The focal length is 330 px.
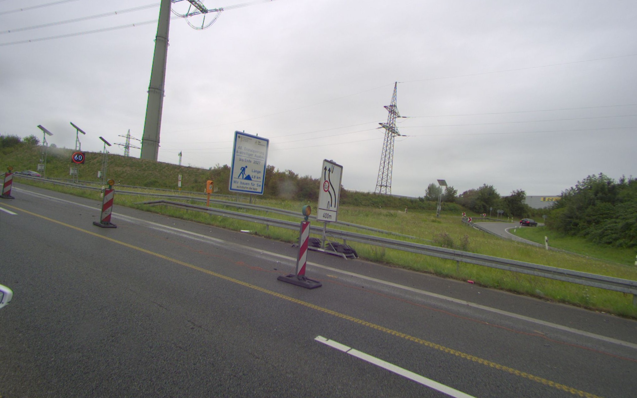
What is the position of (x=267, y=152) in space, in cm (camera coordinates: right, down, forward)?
(-404, -412, 2534)

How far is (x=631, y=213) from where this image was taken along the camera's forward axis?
3261 centimetres

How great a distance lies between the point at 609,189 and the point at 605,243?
387 inches

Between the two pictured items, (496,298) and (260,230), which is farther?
(260,230)

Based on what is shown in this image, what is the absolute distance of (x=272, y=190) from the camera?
63.3 meters

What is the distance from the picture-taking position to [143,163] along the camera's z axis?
6428cm

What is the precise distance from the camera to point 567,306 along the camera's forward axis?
764 cm

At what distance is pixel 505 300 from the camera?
24.1ft

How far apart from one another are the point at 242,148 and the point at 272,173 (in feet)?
142

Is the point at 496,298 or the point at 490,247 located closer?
the point at 496,298

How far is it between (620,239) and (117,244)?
39278 millimetres

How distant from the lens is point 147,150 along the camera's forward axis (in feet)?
255

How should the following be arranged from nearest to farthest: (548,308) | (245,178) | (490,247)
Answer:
(548,308) < (490,247) < (245,178)

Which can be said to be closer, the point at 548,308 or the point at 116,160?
the point at 548,308

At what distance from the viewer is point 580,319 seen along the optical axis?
650cm

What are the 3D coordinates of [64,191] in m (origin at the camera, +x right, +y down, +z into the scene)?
(-20.33, -1.29, 26.10)

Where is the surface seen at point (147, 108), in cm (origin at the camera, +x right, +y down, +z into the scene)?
(-4109, -2267, 7796)

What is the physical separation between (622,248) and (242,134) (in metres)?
34.3

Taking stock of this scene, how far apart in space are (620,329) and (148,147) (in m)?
86.8

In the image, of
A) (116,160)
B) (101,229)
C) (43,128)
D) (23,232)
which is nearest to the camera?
(23,232)

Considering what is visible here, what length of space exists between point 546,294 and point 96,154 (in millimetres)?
78876

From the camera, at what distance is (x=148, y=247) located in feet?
26.6

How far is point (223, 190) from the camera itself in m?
60.7
